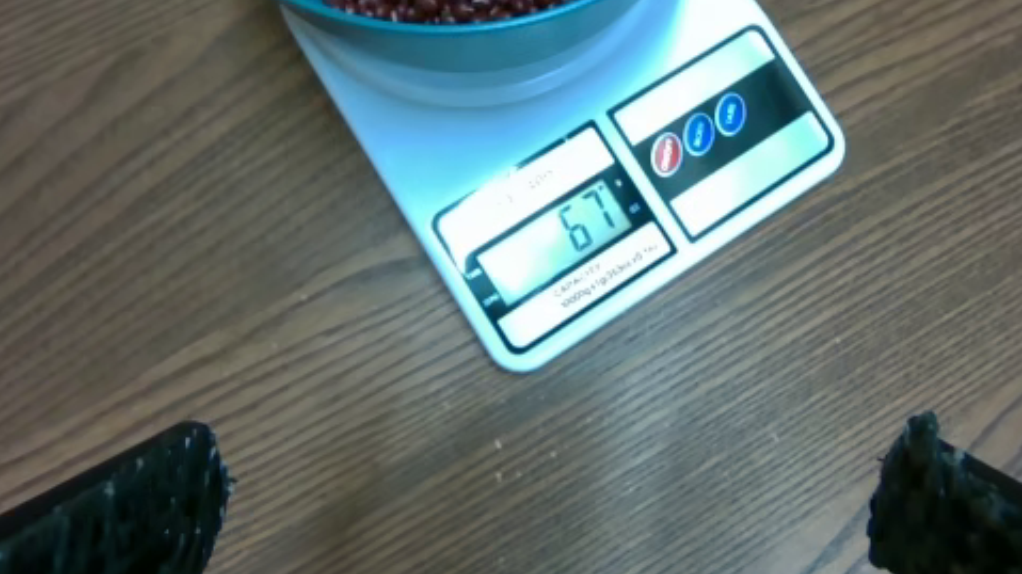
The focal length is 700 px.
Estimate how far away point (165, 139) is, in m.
0.261
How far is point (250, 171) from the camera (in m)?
0.259
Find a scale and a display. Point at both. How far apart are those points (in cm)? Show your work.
Scale: pixel (577, 167), depth ≈ 24.4 cm
Display: pixel (583, 225), depth ≈ 24.1 cm
Difference across the image ≈ 2.0 cm
Depth difference = 24.4 - 24.1 = 0.3 cm
Distance = sqrt(difference across the image^2 + depth difference^2) = sqrt(2.0^2 + 0.3^2) = 2.0 cm
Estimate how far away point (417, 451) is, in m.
0.239
